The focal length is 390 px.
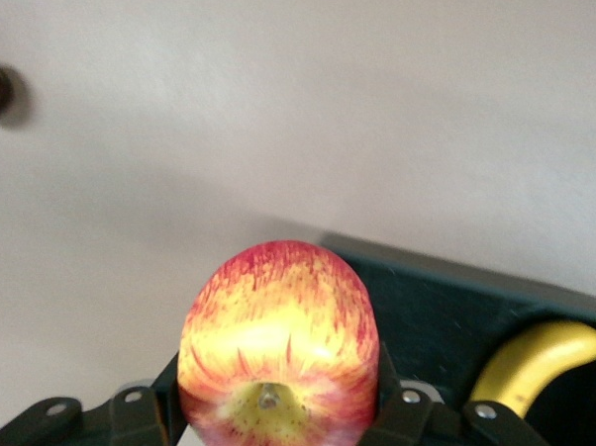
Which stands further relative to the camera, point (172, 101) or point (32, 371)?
point (32, 371)

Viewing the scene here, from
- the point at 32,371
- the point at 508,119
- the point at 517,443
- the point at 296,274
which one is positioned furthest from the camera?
the point at 32,371

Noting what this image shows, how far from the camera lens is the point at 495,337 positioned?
0.369 meters

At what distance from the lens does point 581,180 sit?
1.109 ft

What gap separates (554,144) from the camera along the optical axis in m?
0.335

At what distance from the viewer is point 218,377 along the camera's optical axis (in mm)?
108

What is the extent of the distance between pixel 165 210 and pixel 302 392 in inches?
12.40

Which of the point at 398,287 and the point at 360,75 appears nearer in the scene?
the point at 360,75

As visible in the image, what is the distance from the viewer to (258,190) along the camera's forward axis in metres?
0.374

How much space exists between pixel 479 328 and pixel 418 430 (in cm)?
31.8

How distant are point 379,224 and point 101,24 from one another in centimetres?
32.4

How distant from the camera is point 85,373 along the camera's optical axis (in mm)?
432

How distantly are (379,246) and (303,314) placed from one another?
0.273m

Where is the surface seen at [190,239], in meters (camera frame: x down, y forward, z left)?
(0.017, 0.391, 0.108)

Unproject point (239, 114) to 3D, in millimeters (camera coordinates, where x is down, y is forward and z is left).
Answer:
(-103, 364, 55)

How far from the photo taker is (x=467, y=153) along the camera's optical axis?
345 mm

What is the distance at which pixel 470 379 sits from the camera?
0.380 m

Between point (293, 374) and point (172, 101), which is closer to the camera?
point (293, 374)

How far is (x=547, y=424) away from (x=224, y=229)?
382mm

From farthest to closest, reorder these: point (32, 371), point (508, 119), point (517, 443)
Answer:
1. point (32, 371)
2. point (508, 119)
3. point (517, 443)

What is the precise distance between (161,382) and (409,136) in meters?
0.298

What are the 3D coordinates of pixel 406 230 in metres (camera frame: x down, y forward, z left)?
(0.008, 0.364, -0.104)

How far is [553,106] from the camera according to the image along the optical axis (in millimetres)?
330
